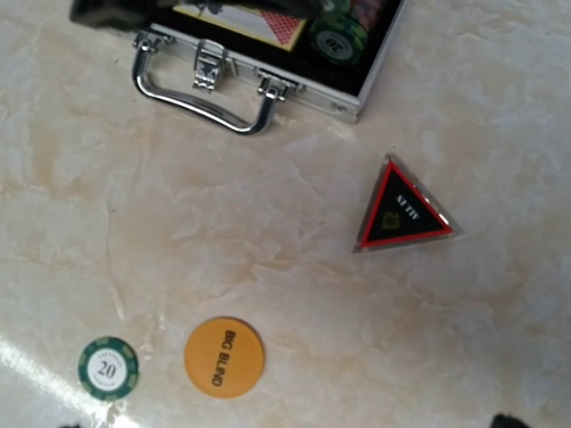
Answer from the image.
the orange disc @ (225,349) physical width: 1.9 in
